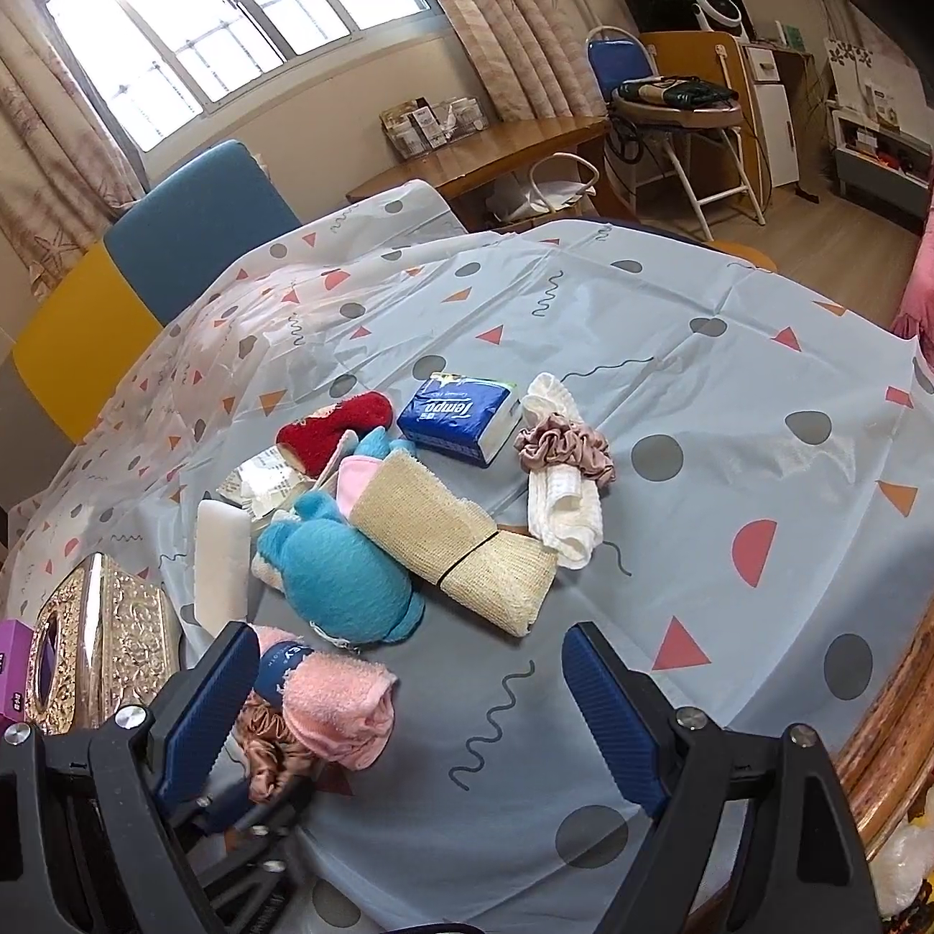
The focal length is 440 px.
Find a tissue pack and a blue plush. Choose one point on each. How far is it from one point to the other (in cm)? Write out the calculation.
Tissue pack: pixel (461, 417), depth: about 28.1 cm
Blue plush: pixel (341, 585), depth: about 21.5 cm
Offset across the image: about 11.7 cm
Depth offset = 28.1 - 21.5 = 6.6 cm
Straight-line distance = sqrt(offset across the image^2 + depth offset^2) = sqrt(11.7^2 + 6.6^2) = 13.4 cm
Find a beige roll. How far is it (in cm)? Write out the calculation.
Location: (445, 539)
Opposite edges: (368, 484), (542, 601)
Span in the image = sqrt((542 - 368)^2 + (601 - 484)^2) = 210 px
Real span: about 10.3 cm
Distance = focal length * real span / span in the image = 440 * 10.3 / 210 = 21.6 cm
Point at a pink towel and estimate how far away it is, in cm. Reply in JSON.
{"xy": [338, 702], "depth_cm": 19.4}
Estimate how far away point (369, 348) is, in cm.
44.0
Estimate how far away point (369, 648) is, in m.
0.247
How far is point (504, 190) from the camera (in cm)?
76.9
